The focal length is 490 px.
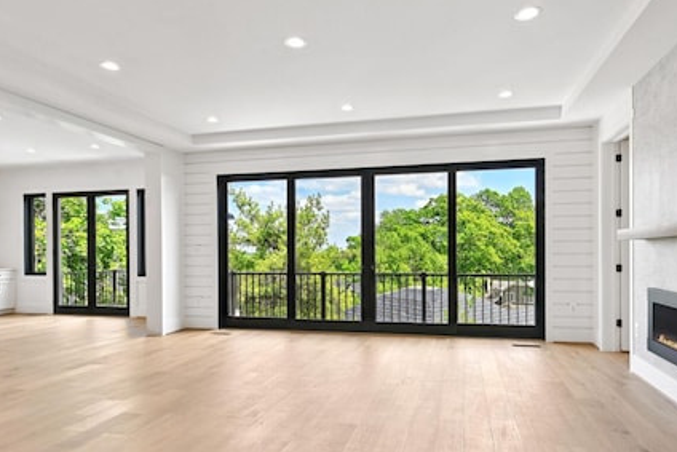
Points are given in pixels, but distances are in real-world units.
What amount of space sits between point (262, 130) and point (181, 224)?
2.03 meters

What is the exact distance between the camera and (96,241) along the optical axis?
9.06 metres

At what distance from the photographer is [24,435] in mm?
3051

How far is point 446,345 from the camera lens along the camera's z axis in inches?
229

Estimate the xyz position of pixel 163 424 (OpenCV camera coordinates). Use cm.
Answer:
(-116, 132, 324)

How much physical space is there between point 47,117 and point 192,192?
8.32ft

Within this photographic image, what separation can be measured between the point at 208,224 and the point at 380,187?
2.69m

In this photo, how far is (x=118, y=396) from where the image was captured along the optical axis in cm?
386

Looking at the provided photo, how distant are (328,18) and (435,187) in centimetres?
357

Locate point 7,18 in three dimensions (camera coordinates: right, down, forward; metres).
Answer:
(-2.27, -1.42, 3.46)

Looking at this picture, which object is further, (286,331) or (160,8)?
(286,331)

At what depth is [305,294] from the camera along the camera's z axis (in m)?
7.20

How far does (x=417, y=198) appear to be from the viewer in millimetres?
6716

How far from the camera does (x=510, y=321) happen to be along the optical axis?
6.33 metres

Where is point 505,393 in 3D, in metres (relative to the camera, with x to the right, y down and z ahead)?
(1.34, 1.35, 3.91)

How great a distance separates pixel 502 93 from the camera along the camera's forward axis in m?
5.18

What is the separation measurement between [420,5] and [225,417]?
10.1 ft

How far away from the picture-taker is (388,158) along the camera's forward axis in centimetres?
676

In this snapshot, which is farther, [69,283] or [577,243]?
[69,283]

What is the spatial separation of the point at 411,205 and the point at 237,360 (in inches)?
122

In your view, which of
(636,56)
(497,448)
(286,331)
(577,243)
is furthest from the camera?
(286,331)

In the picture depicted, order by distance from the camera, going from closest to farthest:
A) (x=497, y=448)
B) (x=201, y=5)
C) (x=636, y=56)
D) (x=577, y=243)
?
(x=497, y=448)
(x=201, y=5)
(x=636, y=56)
(x=577, y=243)
